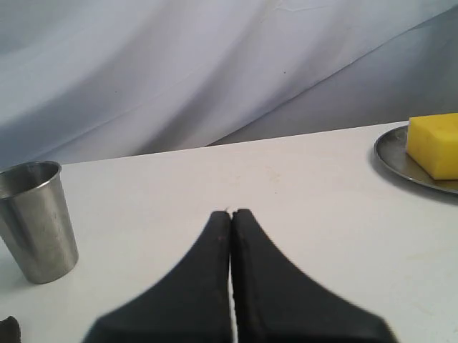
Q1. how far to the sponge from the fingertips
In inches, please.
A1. 17.6 inches.

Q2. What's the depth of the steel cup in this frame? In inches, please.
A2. 14.2 inches.

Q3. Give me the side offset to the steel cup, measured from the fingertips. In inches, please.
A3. 7.6 inches to the left.

